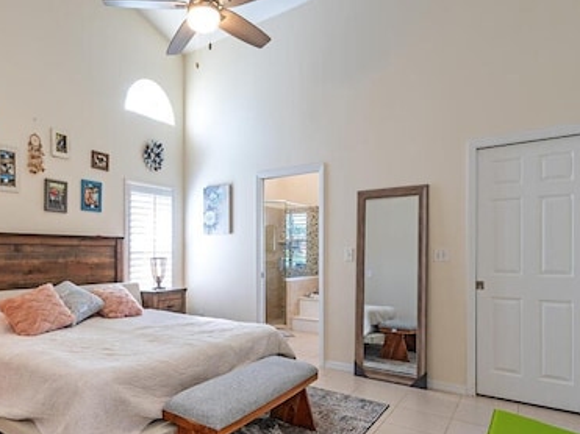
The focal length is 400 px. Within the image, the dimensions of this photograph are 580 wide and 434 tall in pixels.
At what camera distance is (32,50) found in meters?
3.60

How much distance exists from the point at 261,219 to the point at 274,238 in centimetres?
150

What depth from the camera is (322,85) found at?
4529 millimetres

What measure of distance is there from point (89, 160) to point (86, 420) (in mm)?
3224

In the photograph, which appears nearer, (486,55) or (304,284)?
(486,55)

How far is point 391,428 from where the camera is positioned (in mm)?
2935

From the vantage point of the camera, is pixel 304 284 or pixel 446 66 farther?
pixel 304 284

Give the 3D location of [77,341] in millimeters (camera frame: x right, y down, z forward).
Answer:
(-1467, 859, 2452)

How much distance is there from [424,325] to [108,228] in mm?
3436

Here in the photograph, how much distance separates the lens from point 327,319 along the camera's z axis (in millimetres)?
4350

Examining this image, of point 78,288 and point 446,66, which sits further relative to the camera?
point 446,66

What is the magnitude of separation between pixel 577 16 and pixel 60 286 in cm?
467

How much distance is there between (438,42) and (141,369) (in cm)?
373

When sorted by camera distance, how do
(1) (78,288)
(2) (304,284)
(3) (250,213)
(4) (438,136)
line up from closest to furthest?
(1) (78,288) < (4) (438,136) < (3) (250,213) < (2) (304,284)

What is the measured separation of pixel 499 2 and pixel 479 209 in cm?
169

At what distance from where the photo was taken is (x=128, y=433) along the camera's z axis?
1.74 m

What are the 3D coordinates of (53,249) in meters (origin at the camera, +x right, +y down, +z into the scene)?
(-2.38, 0.32, 3.61)

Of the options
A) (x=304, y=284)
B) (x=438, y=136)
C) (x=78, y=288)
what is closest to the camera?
(x=78, y=288)

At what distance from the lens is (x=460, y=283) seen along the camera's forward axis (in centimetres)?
383

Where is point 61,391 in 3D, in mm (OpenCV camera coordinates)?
(-1152, 884, 1761)

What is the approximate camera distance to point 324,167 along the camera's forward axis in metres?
4.48

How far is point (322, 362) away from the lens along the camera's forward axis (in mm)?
4324

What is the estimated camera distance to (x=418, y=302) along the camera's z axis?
3947mm
